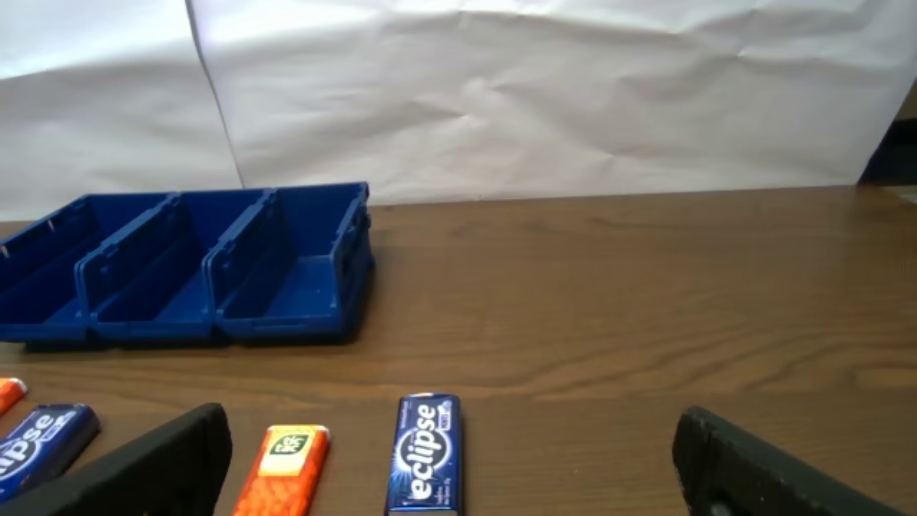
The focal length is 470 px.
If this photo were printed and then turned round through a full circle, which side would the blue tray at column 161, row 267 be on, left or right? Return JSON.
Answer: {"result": "left"}
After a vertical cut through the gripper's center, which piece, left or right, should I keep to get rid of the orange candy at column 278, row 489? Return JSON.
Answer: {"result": "right"}
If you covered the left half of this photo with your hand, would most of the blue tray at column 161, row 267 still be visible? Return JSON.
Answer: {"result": "no"}
